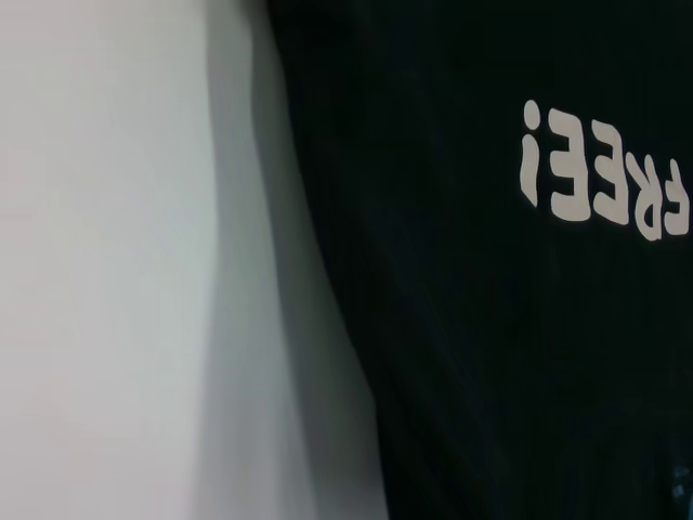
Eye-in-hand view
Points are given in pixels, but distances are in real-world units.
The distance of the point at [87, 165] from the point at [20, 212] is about 2.2 centimeters.
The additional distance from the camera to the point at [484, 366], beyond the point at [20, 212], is 8.6 centimeters.
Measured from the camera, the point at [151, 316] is 17.7 centimeters away.
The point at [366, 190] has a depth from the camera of 21.5 centimeters.
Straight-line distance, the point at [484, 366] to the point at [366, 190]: 8.4 centimeters.
